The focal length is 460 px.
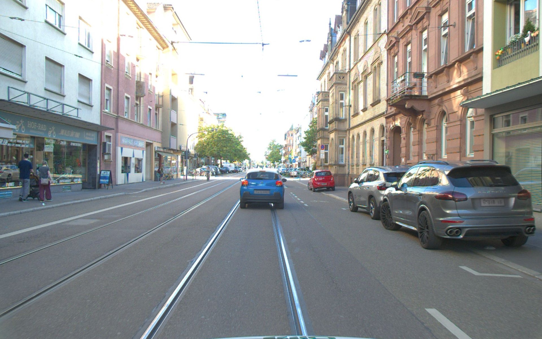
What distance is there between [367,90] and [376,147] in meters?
5.58

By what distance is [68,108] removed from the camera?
25.0 metres

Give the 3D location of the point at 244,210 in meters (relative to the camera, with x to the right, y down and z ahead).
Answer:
(-1.10, 1.51, 16.44)

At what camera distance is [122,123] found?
114 feet

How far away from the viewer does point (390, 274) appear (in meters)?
6.69

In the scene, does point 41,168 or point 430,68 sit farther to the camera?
point 430,68

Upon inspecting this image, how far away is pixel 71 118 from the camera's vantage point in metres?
23.3

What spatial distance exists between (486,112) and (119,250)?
1172 cm

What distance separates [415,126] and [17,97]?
1789 cm

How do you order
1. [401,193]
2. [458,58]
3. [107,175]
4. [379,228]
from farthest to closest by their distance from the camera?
[107,175] > [458,58] > [379,228] > [401,193]

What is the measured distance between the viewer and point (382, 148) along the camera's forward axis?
2817cm

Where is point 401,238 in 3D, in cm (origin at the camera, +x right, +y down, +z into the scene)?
(285, 154, 1028)

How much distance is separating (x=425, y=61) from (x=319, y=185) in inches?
531

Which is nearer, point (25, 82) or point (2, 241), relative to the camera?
point (2, 241)

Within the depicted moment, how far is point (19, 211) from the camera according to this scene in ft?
49.3

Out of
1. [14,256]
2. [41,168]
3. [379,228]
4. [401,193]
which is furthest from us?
[41,168]

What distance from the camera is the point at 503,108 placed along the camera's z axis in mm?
13467

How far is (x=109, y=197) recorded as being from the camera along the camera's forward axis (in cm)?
2329

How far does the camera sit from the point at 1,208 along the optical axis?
15697 millimetres

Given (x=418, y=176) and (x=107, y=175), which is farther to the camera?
(x=107, y=175)

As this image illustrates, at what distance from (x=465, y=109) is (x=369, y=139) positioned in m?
14.2

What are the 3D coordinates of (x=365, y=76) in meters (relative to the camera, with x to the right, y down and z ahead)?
(6.45, -6.13, 32.52)

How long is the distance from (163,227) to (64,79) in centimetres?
1680
